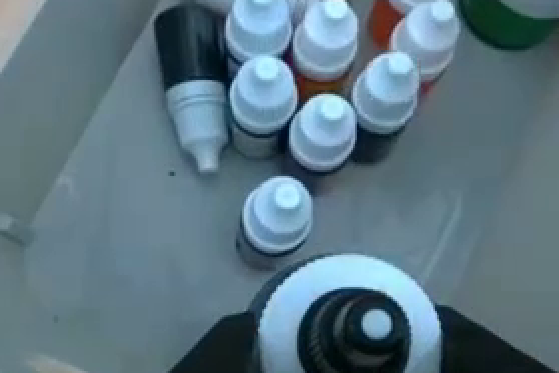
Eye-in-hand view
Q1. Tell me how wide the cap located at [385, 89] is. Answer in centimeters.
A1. Approximately 1.6 cm.

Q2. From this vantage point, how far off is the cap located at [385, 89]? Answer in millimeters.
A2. Approximately 165 mm.

